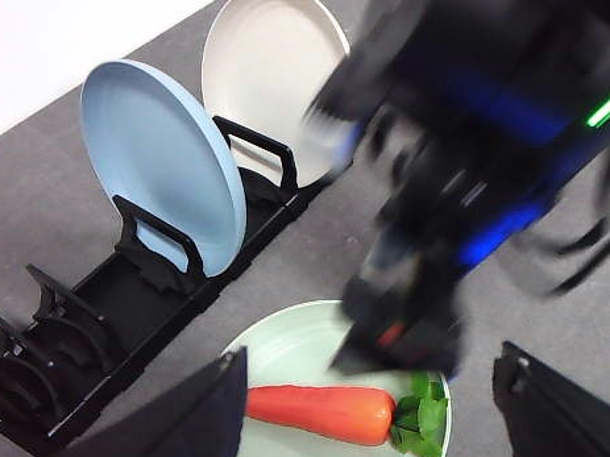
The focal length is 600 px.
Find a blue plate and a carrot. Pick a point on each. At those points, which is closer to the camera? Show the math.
Blue plate: at (160, 153), depth ~ 54.9 cm
Carrot: at (351, 414), depth ~ 44.8 cm
Compare the depths: 44.8 < 54.9
Closer to the camera: carrot
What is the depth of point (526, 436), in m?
0.114
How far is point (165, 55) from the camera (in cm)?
83.6
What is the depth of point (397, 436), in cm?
44.6
